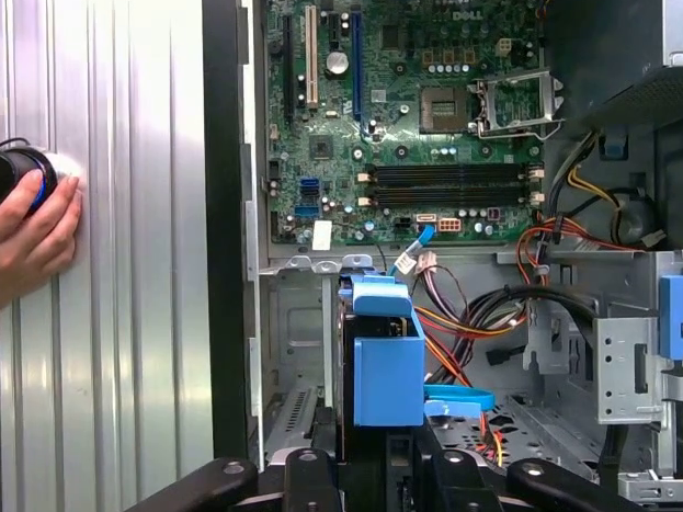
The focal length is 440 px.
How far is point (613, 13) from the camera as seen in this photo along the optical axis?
291 millimetres

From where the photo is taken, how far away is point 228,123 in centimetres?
23.7

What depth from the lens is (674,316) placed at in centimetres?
23.3

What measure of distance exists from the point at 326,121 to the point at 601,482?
33.5 cm

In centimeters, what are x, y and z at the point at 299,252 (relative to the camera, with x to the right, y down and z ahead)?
(-3.8, -0.3, 40.1)

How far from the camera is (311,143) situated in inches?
15.52

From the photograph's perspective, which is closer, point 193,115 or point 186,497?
point 186,497

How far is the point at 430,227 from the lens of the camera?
349 mm

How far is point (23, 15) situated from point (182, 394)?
0.396m

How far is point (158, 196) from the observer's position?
41.7 centimetres

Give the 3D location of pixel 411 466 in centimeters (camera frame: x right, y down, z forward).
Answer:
(2.0, 5.9, 12.1)

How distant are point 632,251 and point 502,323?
11.7 cm

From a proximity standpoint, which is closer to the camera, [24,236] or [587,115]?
[587,115]

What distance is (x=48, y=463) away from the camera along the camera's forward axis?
0.418 m

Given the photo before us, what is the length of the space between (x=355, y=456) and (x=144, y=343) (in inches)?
13.90

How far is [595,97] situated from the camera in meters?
0.315

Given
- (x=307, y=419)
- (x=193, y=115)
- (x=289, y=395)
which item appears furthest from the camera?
(x=193, y=115)

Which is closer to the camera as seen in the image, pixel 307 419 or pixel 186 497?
pixel 186 497

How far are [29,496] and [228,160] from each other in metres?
0.417

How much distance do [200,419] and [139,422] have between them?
60mm

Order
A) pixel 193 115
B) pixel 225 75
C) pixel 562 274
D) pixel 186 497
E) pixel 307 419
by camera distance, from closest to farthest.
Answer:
pixel 186 497
pixel 225 75
pixel 307 419
pixel 562 274
pixel 193 115

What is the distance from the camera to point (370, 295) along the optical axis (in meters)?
0.125

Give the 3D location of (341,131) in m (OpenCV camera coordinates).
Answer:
(0.000, -0.113, 0.394)
